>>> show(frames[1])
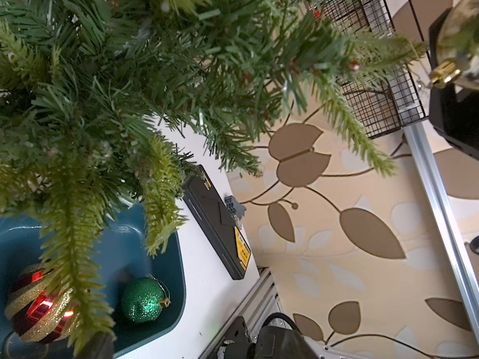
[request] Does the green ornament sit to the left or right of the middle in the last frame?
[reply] left
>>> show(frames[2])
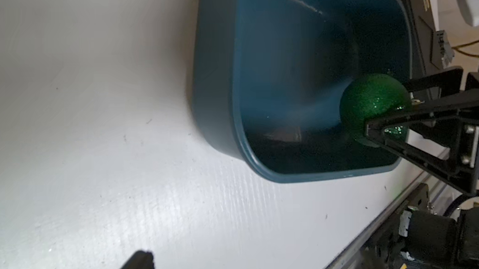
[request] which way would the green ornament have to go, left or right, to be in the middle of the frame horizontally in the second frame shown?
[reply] left
